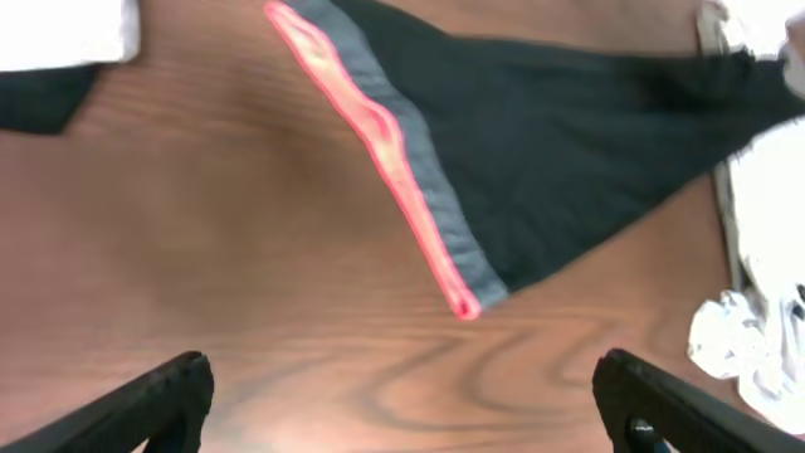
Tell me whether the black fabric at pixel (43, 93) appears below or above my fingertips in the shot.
Above

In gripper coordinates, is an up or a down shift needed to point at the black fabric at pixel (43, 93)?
Up

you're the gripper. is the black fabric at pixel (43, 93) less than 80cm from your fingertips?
Yes

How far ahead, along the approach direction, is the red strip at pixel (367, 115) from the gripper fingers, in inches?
~12.6in

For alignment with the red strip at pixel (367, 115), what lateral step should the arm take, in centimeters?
3.6cm to the left

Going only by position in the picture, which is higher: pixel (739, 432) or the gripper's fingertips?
The gripper's fingertips

